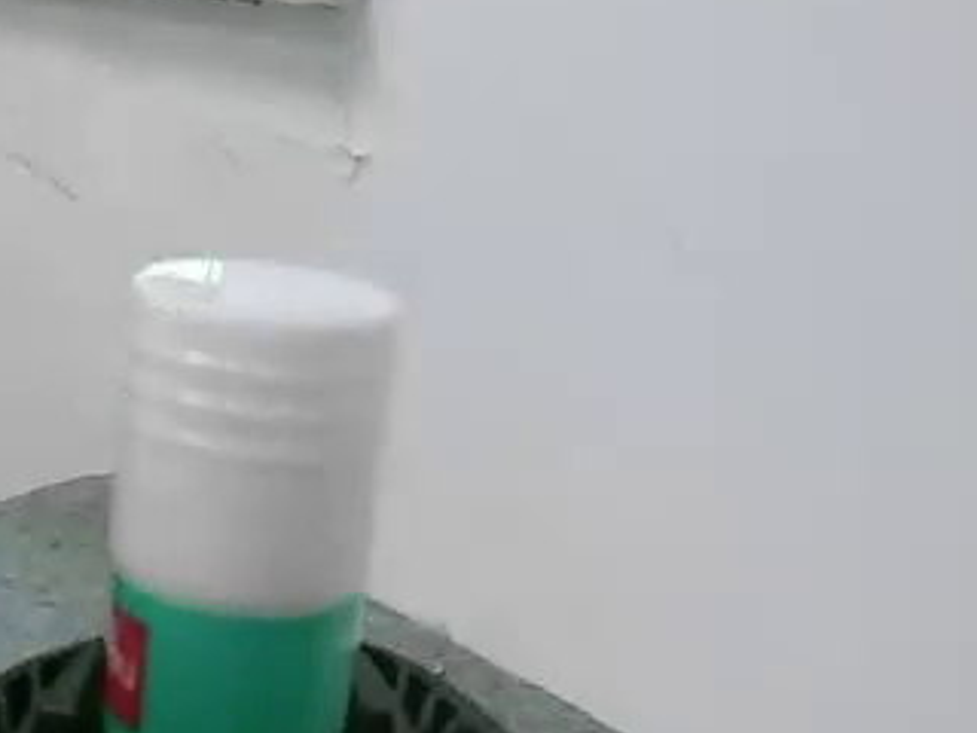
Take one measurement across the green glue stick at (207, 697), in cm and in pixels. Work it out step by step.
Real span ≈ 2.0 cm
Endpoints: (106, 687), (343, 712)
Span in the image = sqrt((343 - 106)^2 + (712 - 687)^2) = 238 px
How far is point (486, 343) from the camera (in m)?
0.526
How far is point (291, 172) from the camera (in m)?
0.585
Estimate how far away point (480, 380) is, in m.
0.531
